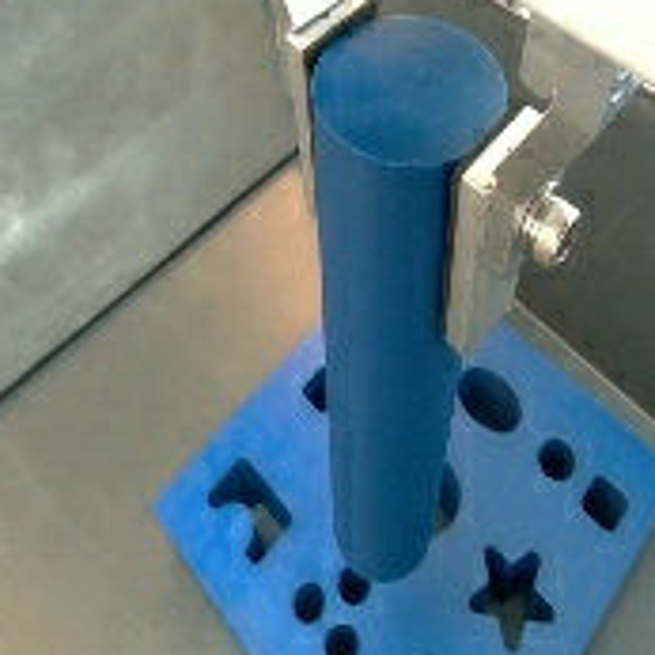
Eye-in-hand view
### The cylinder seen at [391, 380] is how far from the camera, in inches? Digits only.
5.8

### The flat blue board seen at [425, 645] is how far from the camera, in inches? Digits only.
12.1

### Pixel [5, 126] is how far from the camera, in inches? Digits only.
19.6

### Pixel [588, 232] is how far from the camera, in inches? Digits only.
15.8

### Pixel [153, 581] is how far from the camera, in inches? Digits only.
15.7

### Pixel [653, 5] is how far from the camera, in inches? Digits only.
3.0

